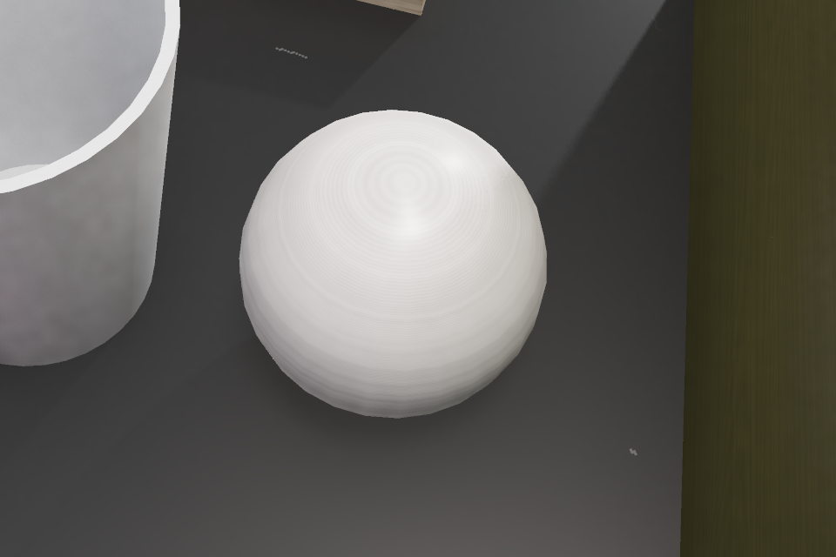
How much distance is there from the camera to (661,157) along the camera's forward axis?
0.427m

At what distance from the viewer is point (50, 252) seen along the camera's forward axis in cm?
32.0

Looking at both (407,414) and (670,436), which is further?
(670,436)

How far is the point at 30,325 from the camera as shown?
1.161 feet

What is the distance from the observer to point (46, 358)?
37.7 centimetres

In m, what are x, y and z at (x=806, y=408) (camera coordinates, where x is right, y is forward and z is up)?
(0.072, 0.276, -0.024)

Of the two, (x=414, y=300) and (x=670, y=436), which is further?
(x=670, y=436)

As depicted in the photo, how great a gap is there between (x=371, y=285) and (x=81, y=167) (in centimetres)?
6.8

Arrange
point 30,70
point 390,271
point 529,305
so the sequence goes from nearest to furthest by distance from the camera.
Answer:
1. point 390,271
2. point 529,305
3. point 30,70

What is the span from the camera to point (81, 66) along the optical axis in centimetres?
37.1

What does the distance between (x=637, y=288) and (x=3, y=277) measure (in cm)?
17.1

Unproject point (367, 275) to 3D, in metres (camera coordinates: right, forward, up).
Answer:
(-0.011, 0.324, 0.001)

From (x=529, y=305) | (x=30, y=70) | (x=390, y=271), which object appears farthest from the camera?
(x=30, y=70)

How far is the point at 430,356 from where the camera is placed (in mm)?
331

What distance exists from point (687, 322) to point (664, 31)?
0.100m

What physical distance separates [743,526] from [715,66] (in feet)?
0.483

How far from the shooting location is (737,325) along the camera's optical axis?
0.341m

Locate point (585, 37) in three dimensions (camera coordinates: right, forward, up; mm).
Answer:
(50, 445, 72)

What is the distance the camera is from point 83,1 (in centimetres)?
35.2

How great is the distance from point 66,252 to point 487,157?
0.097 metres

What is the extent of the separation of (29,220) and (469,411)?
13.2 centimetres

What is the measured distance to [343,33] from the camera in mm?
439
